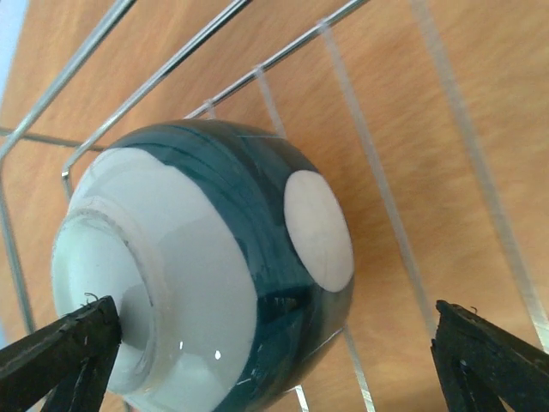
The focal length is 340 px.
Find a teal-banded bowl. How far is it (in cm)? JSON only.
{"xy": [257, 215], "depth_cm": 8.6}
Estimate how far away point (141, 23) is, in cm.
20.6
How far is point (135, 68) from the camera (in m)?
0.21
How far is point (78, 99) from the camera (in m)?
0.26
